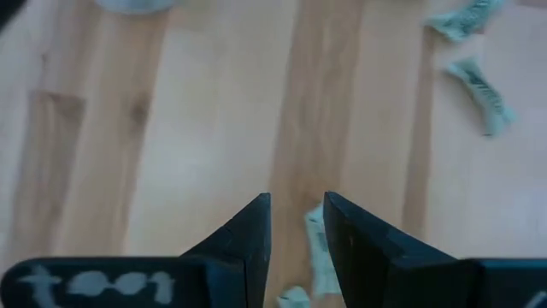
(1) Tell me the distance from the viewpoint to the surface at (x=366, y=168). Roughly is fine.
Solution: around 0.19 m
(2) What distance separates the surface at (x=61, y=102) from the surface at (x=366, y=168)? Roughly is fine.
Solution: around 0.21 m
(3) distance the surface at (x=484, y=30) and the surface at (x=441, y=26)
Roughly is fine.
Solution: around 0.04 m
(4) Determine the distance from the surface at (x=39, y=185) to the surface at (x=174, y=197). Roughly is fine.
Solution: around 0.09 m
